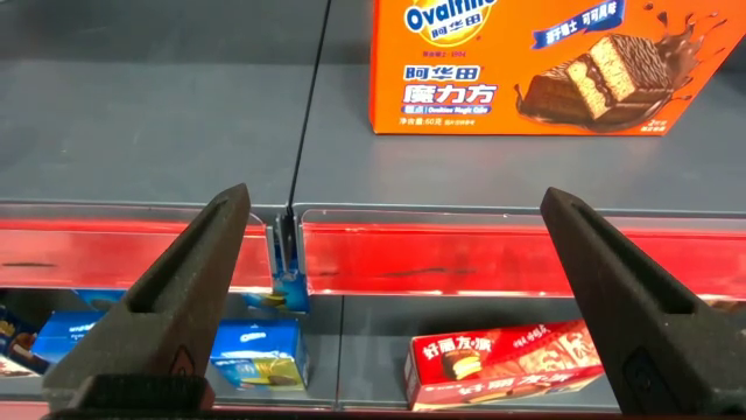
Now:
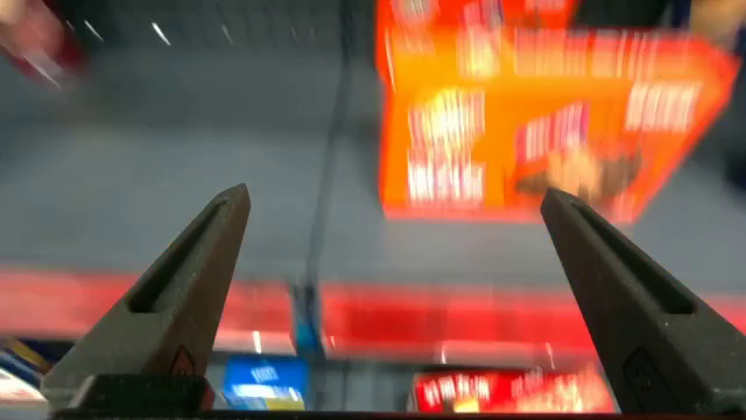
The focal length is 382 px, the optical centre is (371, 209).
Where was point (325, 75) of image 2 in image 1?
[305, 0]
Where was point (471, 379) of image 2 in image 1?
[472, 339]
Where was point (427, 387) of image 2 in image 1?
[426, 348]
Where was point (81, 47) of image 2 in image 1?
out of view
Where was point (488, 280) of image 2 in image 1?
[499, 214]
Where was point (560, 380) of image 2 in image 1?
[563, 334]
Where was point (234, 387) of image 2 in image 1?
[224, 353]
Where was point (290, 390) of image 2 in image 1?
[281, 354]
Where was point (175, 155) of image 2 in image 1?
[131, 88]
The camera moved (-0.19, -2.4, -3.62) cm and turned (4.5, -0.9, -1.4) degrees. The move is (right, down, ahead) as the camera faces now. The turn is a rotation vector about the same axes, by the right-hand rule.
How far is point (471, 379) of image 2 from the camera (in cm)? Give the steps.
In image 1: (472, 339)
Lens distortion: small
Corrected for the turn = (472, 339) rotated by (-4.5, 0.9, 1.4) degrees = (478, 377)
Parallax in x = 478 - 471 = 7 px, too small to triangulate
Estimated depth ≈ 50.3 cm
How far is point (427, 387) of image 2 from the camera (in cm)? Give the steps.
In image 1: (426, 348)
Lens distortion: small
Corrected for the turn = (426, 348) rotated by (-4.5, 0.9, 1.4) degrees = (430, 385)
Parallax in x = 430 - 427 = 3 px, too small to triangulate
Estimated depth ≈ 50.2 cm
